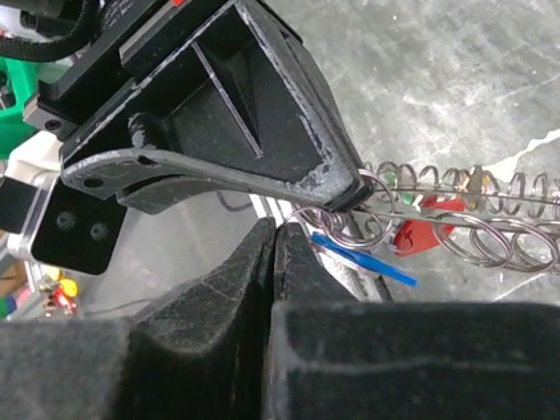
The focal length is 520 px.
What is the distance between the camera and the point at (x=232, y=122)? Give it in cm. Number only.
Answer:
17.5
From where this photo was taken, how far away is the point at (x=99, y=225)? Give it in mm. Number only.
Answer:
254
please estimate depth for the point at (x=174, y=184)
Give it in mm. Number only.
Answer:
214
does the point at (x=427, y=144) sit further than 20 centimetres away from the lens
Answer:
yep
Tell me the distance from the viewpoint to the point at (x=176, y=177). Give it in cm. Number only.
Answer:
20.7
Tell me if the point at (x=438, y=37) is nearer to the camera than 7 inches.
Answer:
nope
